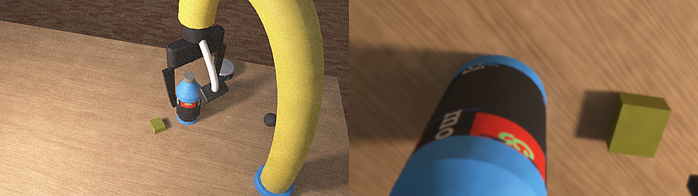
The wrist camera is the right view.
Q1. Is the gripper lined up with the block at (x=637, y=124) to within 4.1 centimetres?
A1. nope

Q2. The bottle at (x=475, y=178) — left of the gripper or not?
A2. yep

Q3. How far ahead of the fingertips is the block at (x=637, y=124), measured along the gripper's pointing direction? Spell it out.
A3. twelve centimetres

